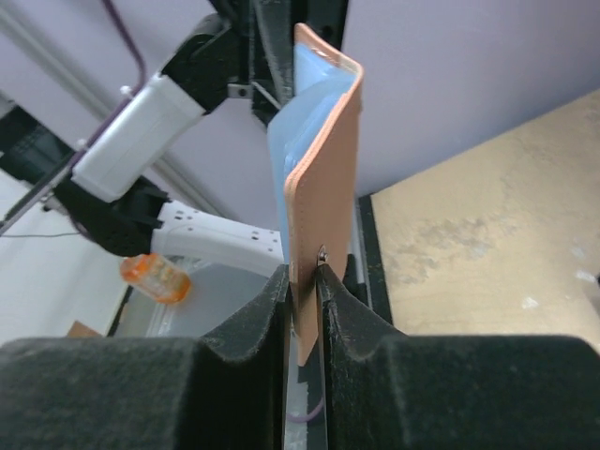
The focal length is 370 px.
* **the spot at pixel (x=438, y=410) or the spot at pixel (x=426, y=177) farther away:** the spot at pixel (x=426, y=177)
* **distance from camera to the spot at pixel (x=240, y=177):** 798 millimeters
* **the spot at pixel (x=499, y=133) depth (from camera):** 691 millimeters
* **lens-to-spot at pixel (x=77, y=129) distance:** 876 millimeters
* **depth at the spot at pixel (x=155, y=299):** 912 millimeters
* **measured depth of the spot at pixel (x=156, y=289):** 866 millimeters
